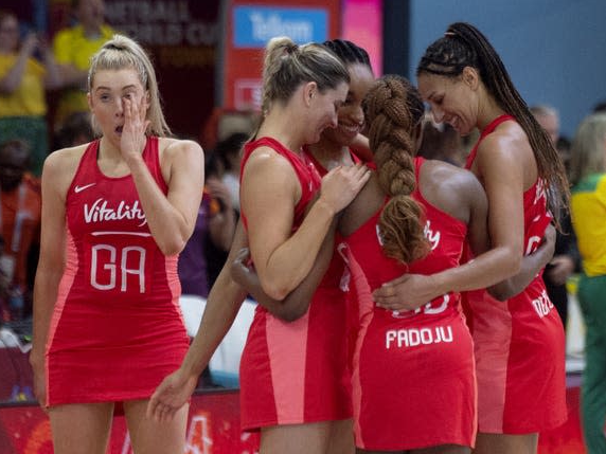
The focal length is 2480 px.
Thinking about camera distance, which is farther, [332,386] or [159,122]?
[159,122]

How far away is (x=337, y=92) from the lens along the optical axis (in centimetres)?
691

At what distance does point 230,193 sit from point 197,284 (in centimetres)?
95

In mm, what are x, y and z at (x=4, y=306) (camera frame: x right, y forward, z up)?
(-1518, 12618, -404)

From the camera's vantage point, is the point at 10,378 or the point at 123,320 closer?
the point at 123,320

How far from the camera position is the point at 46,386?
7.96m

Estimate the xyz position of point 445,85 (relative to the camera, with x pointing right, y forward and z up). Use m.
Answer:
(0.44, 7.60, 0.44)

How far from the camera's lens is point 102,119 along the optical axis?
7814mm

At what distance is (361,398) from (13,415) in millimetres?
3542

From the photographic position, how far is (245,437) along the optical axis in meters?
10.7

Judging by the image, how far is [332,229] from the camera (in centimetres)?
661

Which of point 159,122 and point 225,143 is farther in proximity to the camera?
point 225,143

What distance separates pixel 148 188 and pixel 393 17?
574 inches

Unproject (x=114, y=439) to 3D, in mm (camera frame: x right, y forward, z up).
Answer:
(-770, 10152, -872)

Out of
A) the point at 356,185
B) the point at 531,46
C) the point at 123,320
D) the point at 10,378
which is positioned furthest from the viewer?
the point at 531,46

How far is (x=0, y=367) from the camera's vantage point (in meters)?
11.0

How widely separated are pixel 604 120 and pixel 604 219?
23.6 inches

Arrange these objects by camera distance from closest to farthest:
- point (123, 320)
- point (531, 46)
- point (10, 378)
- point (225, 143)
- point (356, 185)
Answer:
point (356, 185), point (123, 320), point (10, 378), point (225, 143), point (531, 46)

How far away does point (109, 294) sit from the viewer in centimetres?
780

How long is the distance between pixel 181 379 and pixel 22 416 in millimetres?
2856

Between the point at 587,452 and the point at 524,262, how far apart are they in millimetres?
4817

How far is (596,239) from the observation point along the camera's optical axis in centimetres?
1302

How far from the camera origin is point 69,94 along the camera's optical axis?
18508mm
